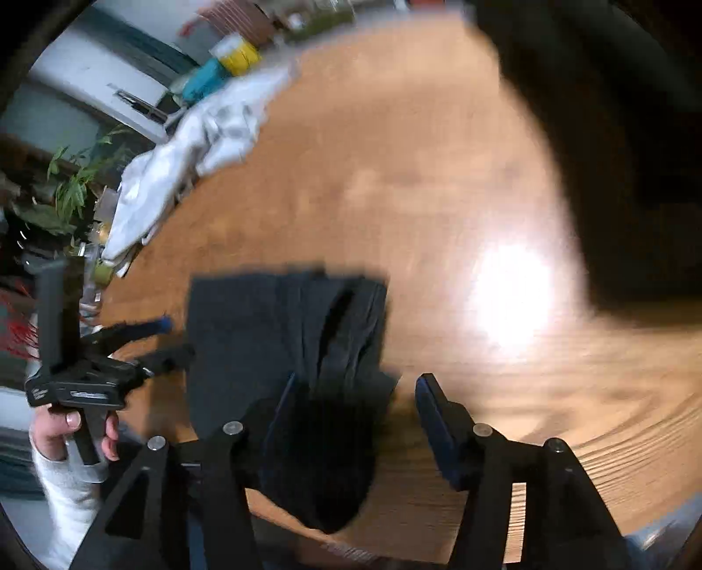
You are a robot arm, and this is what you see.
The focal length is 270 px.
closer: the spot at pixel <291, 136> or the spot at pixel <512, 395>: The spot at pixel <512, 395>.
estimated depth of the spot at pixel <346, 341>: 17.2 centimetres.
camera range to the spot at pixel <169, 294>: 30.0 centimetres.
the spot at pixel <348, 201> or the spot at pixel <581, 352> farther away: The spot at pixel <348, 201>.
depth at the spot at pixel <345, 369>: 17.0 centimetres.
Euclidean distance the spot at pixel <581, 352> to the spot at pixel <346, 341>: 15.5 centimetres.
